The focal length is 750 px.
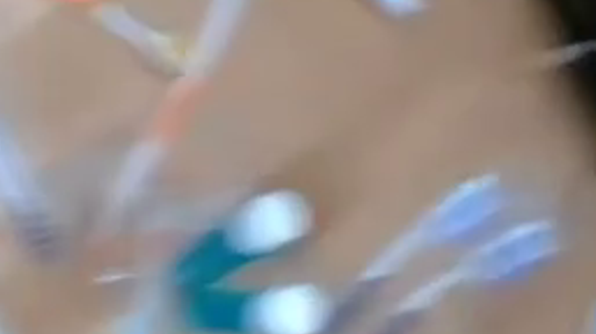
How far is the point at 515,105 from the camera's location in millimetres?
561

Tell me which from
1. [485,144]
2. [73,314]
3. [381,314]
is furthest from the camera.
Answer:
[485,144]

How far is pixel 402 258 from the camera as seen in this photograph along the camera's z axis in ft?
1.59

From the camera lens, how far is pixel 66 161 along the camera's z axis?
14.51 inches

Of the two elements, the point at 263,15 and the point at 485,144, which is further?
the point at 485,144

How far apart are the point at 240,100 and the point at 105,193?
100 millimetres

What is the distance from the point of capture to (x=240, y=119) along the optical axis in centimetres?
43.2

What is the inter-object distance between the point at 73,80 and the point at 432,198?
24.5 centimetres

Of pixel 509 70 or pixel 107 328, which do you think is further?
pixel 509 70

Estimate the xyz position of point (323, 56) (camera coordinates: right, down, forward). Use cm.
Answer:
(1.3, -6.6, 47.3)

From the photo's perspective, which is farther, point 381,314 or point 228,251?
point 381,314

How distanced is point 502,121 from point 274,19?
18.7cm

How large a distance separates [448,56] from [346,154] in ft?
0.37

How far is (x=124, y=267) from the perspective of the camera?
0.38 meters

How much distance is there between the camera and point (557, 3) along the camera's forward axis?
0.59 metres

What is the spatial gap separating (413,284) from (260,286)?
112mm

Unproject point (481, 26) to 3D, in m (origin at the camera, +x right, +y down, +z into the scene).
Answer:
(0.120, -0.094, 0.553)

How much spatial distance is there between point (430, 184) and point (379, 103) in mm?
63

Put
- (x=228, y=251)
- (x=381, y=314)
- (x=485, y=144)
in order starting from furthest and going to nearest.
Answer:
(x=485, y=144) → (x=381, y=314) → (x=228, y=251)

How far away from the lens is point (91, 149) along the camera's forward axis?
0.38 metres

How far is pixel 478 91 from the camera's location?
0.54 metres

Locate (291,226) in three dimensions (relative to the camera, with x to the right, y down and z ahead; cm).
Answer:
(-0.5, 3.2, 41.3)

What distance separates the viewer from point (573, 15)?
0.59 m
